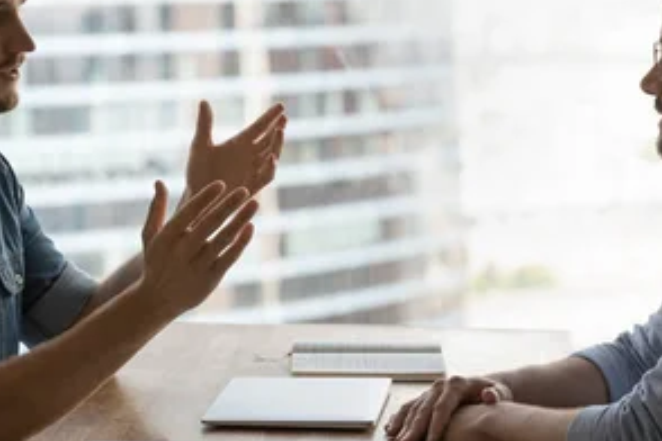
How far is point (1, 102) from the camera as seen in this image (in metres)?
2.35

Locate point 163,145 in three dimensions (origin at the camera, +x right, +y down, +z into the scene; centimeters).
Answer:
(-32, -14, 323)

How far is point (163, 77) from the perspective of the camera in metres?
3.21

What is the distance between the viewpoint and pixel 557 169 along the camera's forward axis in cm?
319

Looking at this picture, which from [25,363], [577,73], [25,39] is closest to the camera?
[25,363]

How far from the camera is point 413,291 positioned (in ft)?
10.7

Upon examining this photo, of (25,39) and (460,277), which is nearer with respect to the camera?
(25,39)

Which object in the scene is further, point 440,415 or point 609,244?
point 609,244

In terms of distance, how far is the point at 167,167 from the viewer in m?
3.24

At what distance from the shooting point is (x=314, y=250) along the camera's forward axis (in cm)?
325

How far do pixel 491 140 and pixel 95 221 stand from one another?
77 cm

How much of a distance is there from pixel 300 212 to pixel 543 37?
1.84 feet

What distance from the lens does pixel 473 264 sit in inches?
127

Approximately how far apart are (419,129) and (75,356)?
4.29 feet

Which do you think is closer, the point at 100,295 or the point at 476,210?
the point at 100,295

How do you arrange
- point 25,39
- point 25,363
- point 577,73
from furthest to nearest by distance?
point 577,73
point 25,39
point 25,363

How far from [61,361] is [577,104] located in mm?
1434

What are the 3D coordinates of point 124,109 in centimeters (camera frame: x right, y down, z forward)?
(-39, -21, 322)

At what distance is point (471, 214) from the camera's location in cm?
322

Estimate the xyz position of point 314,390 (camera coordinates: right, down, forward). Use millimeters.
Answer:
(-23, 231, 2326)

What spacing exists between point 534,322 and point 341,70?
603 mm

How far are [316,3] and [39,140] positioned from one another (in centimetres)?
59

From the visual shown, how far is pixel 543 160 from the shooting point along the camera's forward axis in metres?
3.19
